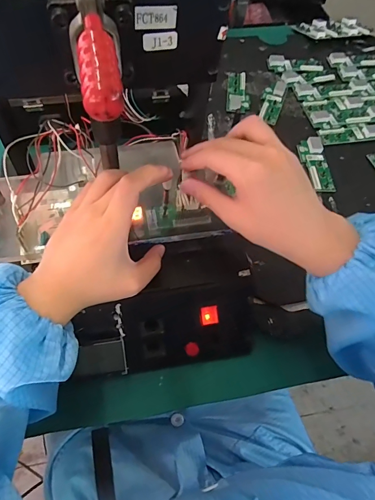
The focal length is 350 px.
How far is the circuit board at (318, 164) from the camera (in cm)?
52.1
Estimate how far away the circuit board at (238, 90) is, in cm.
60.3
